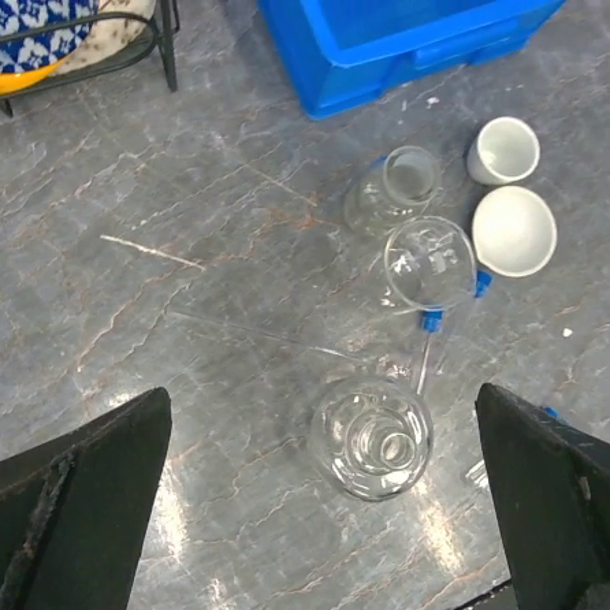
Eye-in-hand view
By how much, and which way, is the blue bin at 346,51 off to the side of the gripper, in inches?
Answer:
0.5 in right
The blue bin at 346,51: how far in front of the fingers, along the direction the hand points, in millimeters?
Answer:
229 mm
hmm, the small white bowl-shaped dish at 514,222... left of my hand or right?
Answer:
right
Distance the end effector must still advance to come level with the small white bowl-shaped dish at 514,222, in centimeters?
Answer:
22.8 cm
